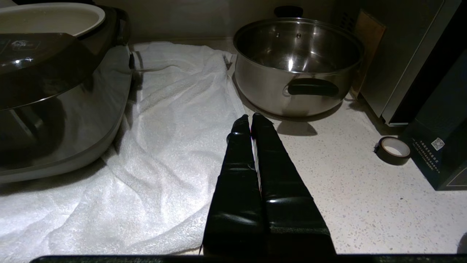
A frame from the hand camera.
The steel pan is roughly 22.3 centimetres across.
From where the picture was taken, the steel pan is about 54.8 centimetres away.
